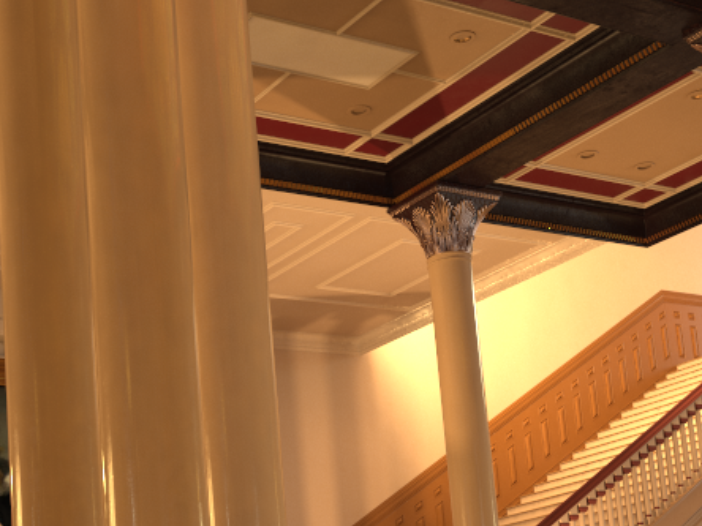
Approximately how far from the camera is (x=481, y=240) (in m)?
13.7

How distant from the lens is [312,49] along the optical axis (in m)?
9.32

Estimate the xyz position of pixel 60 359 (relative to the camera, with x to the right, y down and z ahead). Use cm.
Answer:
(-110, 37, 526)

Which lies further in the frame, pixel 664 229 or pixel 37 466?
pixel 664 229

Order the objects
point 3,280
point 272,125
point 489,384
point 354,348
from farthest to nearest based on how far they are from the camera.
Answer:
point 489,384 > point 354,348 > point 272,125 > point 3,280

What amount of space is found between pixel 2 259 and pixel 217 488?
1.26 meters

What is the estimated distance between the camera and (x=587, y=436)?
60.6 ft

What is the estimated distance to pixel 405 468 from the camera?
1658cm

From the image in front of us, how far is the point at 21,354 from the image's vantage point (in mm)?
5275

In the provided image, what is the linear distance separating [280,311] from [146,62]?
1054cm

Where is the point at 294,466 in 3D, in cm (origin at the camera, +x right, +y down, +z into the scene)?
(-60, 235, 1569)

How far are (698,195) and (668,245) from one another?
8253 millimetres

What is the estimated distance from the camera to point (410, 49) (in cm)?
946

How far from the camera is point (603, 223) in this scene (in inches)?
501

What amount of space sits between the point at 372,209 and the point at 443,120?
2127 mm

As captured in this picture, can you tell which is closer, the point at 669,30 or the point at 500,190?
the point at 669,30

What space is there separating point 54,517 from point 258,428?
97cm

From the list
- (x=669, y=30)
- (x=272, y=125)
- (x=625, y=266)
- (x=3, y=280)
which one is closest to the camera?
(x=3, y=280)

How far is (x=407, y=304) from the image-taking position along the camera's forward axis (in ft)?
51.0

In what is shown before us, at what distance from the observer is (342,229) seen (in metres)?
13.0

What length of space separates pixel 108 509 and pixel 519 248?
996cm

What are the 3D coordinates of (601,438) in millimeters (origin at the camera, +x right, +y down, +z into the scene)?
(3383, 2331, 18150)

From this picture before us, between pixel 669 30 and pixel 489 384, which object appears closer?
pixel 669 30
